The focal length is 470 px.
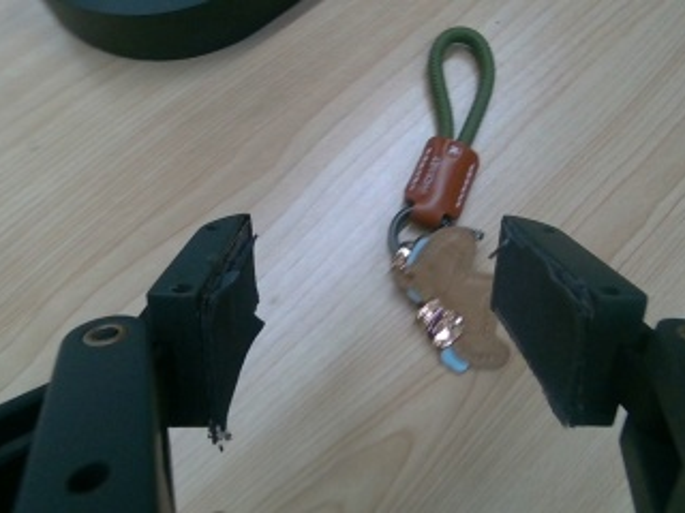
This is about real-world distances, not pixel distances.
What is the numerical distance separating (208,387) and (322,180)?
0.470 ft

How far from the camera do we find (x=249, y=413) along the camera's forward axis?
0.606 ft

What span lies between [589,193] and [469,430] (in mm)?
117

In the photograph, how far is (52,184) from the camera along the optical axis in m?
0.21

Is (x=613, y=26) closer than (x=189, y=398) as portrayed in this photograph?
No

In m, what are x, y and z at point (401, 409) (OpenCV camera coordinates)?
(0.023, 0.061, 0.183)

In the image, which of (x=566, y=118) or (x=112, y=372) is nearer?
(x=112, y=372)

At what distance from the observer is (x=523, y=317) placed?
101mm

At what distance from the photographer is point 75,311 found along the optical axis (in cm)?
19.8

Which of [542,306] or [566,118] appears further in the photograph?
[566,118]

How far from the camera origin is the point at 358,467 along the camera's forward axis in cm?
17.8

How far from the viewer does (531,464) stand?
0.578 ft

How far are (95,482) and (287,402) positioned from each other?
136 millimetres

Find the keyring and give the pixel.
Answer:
(442, 266)

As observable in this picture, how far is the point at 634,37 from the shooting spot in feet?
0.75

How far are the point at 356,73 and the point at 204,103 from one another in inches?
2.96

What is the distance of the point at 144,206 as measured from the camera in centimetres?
21.1

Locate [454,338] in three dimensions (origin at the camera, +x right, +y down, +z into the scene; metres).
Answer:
(0.045, 0.033, 0.187)
